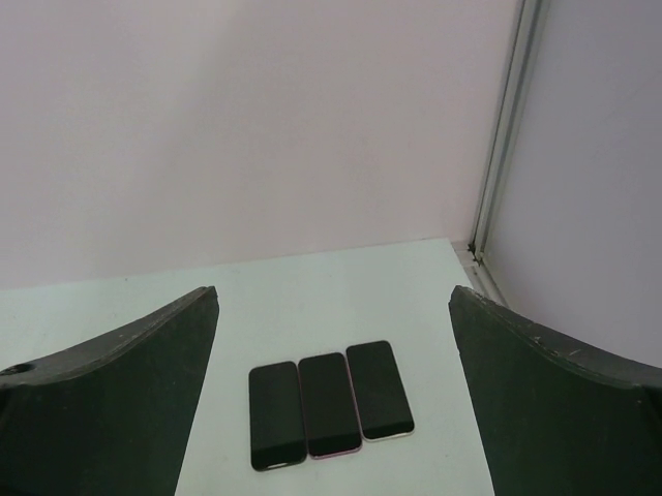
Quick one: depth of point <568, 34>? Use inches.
~19.3in.
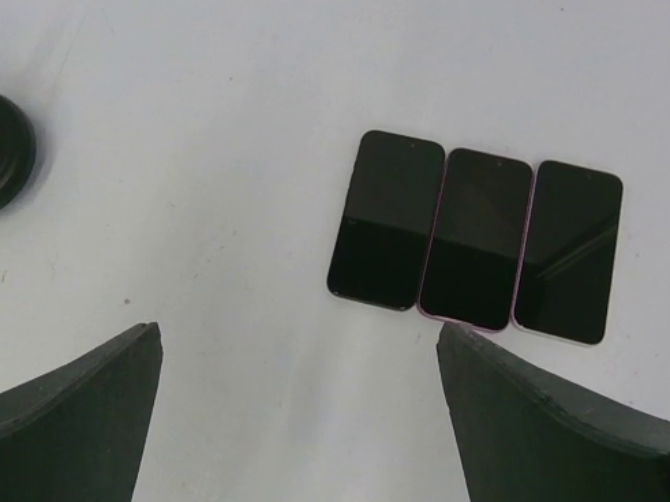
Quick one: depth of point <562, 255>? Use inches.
~16.8in.
